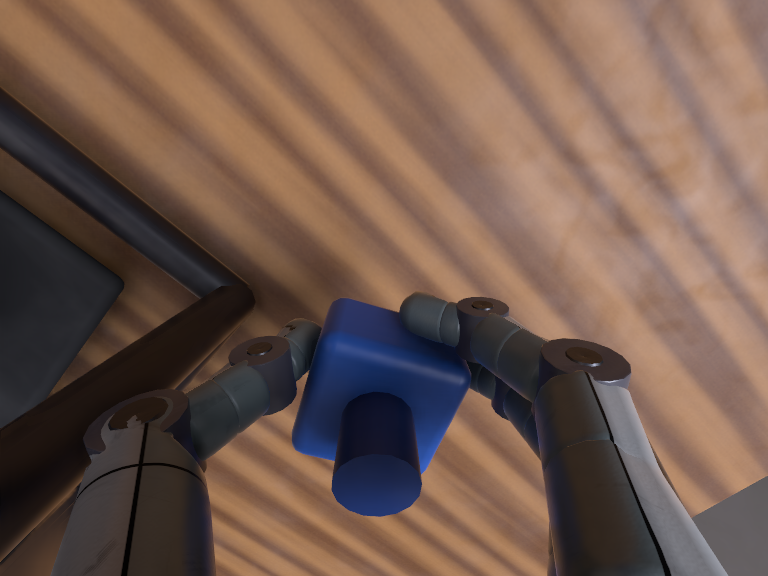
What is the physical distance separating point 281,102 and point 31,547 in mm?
301

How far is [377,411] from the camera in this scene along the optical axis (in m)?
0.095

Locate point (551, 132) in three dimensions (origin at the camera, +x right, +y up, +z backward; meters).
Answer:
(0.090, 0.084, -0.174)

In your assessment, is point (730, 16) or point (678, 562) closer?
point (678, 562)

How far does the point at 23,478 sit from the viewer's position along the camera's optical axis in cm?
7.3

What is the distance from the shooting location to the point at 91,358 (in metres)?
0.225

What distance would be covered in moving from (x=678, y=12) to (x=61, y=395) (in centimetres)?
29.2

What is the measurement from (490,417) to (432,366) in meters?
0.164

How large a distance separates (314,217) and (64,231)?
0.500ft

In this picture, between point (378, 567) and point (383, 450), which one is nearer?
point (383, 450)

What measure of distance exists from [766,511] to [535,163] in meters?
1.443

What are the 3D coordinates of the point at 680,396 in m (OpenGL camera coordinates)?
(0.208, -0.076, -0.228)

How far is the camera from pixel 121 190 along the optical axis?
174 mm

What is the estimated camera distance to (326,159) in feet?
0.592

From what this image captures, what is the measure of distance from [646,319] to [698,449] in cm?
12.5

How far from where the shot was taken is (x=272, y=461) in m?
0.253

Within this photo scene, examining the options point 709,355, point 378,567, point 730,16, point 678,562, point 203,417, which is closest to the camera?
point 678,562

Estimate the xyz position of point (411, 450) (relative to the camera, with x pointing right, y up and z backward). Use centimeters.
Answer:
(0.7, -4.4, -8.8)

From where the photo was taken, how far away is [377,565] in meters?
0.290

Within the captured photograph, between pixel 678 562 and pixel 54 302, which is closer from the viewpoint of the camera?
pixel 678 562

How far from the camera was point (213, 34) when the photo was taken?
0.533ft

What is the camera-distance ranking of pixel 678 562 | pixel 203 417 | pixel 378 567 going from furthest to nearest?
pixel 378 567
pixel 203 417
pixel 678 562

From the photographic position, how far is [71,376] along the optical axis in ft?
0.755
